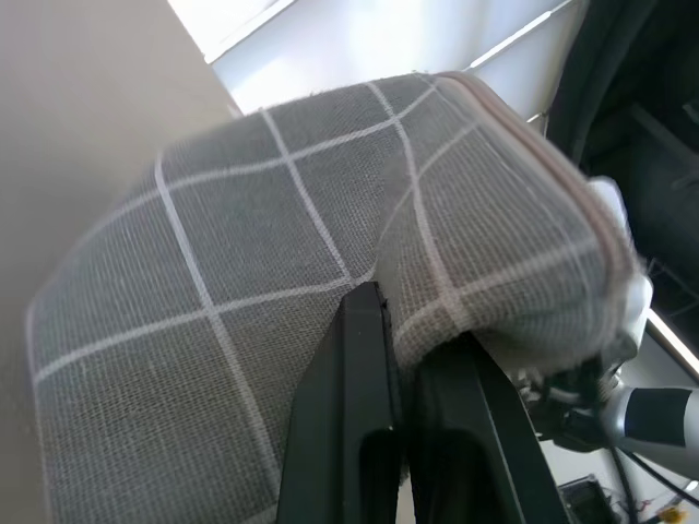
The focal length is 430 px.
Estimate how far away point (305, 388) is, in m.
0.064
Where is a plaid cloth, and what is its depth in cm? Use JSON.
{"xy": [251, 284], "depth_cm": 10.3}
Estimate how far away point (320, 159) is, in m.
0.127
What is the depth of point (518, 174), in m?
0.078
